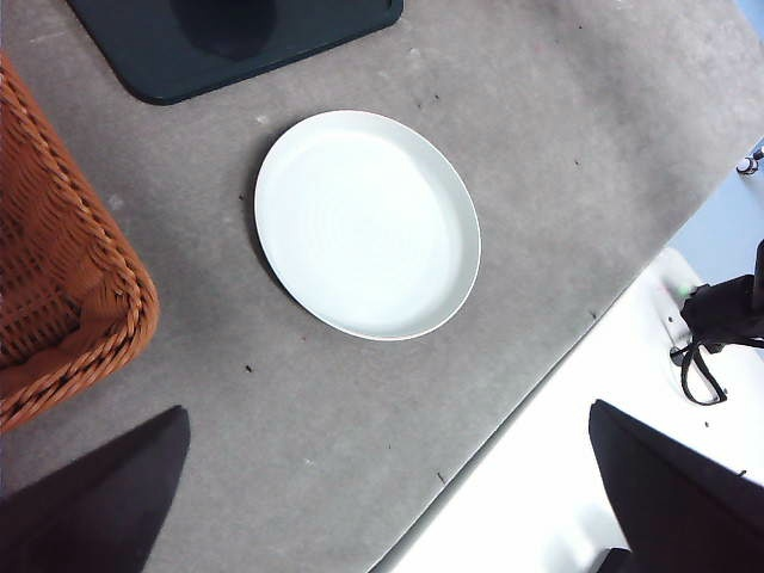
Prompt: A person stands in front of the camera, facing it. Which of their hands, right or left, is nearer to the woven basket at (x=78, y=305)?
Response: Right.

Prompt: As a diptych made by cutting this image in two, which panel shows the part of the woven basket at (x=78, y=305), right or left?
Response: Left.

